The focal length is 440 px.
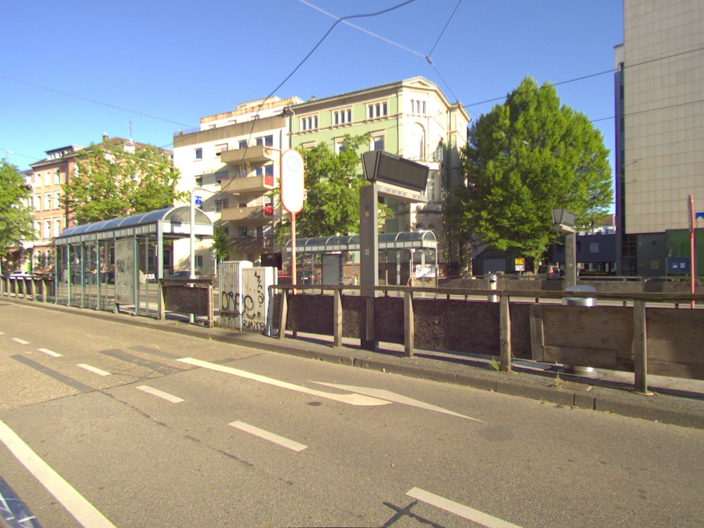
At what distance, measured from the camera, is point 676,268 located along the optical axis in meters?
28.6

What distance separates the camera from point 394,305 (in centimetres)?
670

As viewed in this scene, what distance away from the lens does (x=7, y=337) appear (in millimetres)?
9553

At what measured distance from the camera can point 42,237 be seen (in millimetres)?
58521

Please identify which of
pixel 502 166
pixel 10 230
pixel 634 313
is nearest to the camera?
pixel 634 313

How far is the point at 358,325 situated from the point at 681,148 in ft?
117

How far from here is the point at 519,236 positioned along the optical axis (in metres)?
32.0

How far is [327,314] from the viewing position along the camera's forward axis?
24.9 feet

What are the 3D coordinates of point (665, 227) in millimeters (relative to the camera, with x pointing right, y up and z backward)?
(22934, 2584, -32858)

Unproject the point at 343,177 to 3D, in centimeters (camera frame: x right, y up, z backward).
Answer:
(-64, 633, -3325)

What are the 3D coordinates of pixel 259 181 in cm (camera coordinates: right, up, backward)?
(-857, 738, -4022)

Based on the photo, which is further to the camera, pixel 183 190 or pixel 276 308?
pixel 183 190

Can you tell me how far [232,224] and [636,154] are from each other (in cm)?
3513

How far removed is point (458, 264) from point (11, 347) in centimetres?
3588

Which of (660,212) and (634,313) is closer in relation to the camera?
(634,313)

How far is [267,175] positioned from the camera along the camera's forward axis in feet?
147

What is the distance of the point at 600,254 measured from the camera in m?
64.8

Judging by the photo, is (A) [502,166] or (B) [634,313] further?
(A) [502,166]

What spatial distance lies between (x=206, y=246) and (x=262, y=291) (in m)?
38.6

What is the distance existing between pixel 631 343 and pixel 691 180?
35047 millimetres

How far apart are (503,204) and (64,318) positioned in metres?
27.1

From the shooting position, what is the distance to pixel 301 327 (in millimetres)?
8046

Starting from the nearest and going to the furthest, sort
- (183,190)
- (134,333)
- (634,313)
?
(634,313) < (134,333) < (183,190)
